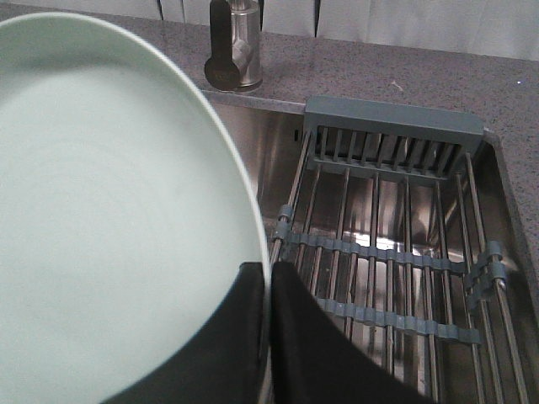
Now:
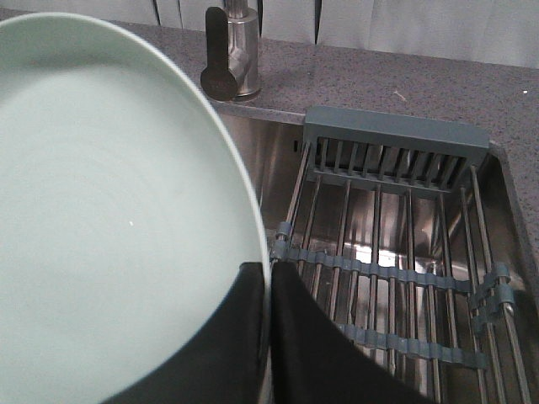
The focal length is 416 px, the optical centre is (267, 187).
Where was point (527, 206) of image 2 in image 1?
[519, 189]
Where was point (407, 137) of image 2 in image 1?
[404, 125]
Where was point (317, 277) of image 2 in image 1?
[318, 259]
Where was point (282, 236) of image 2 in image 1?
[284, 217]
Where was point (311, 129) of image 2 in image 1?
[311, 118]
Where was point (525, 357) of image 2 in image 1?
[517, 329]
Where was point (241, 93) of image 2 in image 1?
[243, 83]
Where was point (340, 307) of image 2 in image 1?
[340, 287]
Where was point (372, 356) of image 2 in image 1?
[371, 336]
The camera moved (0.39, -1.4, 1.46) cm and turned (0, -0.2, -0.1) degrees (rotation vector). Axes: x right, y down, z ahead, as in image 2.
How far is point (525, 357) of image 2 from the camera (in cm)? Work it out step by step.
Same point in image 1: (517, 329)
Lens distortion: small
Corrected for the turn = (517, 329) rotated by (0, 0.2, 0.1) degrees = (519, 330)
Disparity in y = 330 − 357 = -27 px
Pixels from centre = 330 − 187 = 143 px
Depth = (focal length × move down − pixels from centre × move ahead) ÷ disparity = (416 × (-1.4) − 143 × 1.46) ÷ (-27) = (-582.4 − 208.78) ÷ (-27) = -791.18 ÷ (-27) = 29.3 cm
